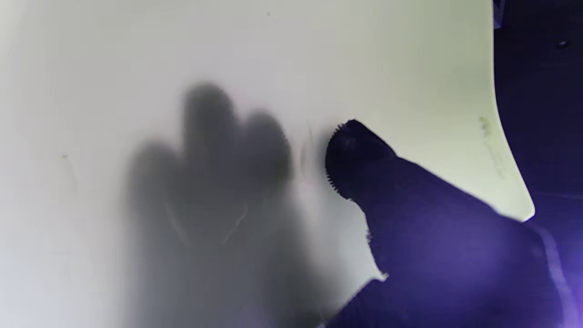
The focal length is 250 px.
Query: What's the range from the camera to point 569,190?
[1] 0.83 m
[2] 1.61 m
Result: [2]
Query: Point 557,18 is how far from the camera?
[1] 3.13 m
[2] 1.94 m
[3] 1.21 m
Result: [2]
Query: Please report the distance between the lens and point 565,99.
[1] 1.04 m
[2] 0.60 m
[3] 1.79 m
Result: [3]
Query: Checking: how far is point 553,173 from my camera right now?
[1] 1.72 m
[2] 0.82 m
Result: [1]
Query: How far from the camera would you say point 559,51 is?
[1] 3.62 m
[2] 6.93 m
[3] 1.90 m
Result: [3]
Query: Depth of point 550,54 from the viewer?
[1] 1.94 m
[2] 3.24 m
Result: [1]
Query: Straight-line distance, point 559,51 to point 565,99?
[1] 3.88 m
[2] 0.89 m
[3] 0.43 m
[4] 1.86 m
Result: [3]
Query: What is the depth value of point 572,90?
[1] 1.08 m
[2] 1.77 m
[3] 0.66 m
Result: [2]
